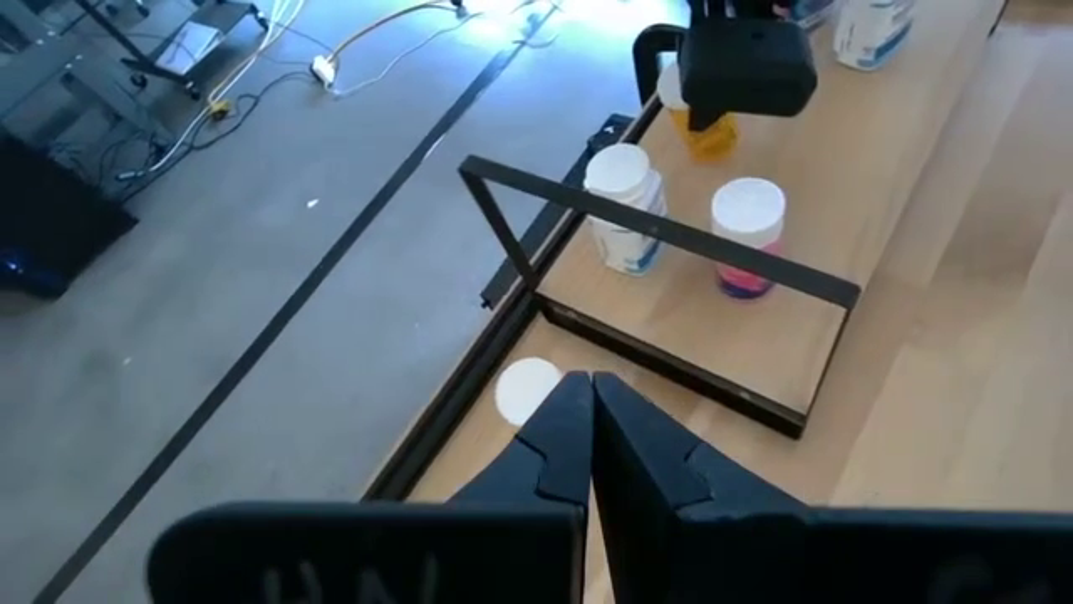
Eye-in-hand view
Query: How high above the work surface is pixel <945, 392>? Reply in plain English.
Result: Its height is 0.0cm.
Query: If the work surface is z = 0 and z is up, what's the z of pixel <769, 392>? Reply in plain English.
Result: It's 4.3cm up.
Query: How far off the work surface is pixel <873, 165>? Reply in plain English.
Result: It's 4.7cm up.
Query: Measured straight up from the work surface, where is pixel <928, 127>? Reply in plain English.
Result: Its height is 4.8cm.
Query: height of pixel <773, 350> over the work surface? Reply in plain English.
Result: It's 4.4cm up.
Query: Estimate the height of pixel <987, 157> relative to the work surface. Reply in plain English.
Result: It's 0.0cm up.
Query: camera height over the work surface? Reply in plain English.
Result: It's 37.1cm up.
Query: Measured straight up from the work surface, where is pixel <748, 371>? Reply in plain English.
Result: It's 4.2cm up.
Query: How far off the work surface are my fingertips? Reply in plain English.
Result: The tips are 26.8cm up.
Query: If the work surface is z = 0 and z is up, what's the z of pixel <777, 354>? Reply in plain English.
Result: Its height is 4.5cm.
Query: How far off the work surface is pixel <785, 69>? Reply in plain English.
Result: Its height is 17.8cm.
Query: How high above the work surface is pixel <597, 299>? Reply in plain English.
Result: It's 4.2cm up.
